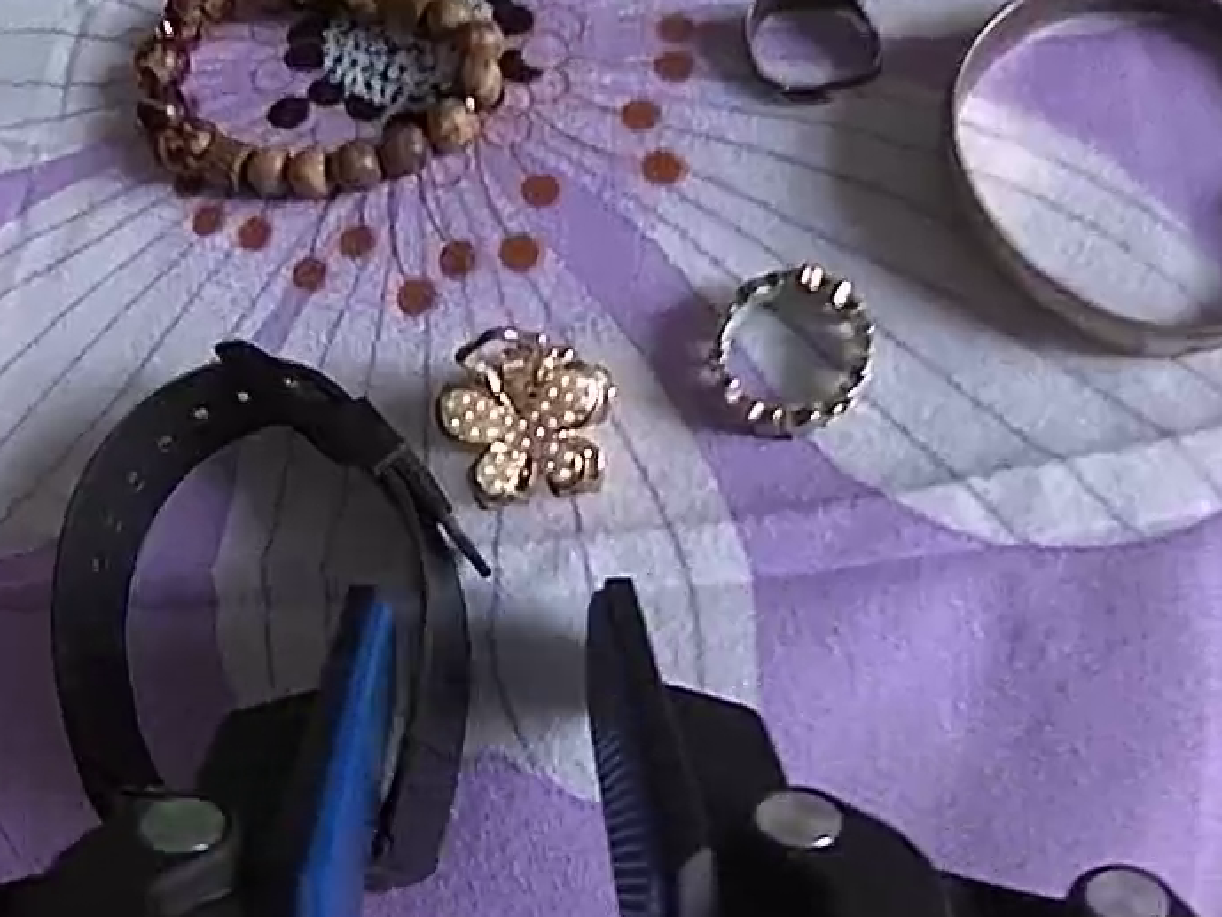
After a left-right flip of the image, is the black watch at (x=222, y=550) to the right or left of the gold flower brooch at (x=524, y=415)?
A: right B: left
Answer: A
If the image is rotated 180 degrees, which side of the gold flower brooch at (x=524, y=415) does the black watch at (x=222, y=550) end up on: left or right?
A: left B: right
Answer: B
